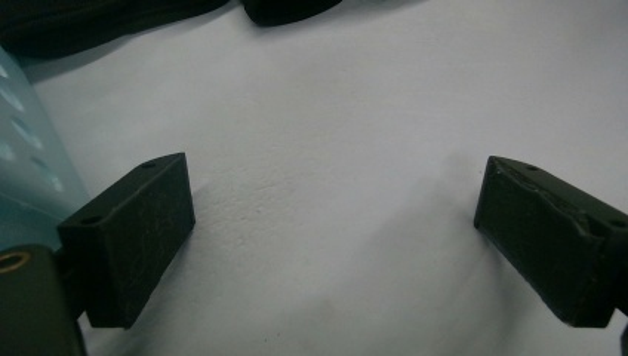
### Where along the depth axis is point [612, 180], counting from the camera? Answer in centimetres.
That's 10.9 cm.

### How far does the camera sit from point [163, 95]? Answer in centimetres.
It's about 11.9 cm away.

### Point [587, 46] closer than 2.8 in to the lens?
No.

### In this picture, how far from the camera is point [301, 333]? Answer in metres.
0.087 m, roughly.

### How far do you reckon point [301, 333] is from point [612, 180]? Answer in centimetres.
Estimated: 11.5 cm.

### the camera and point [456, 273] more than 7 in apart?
No.

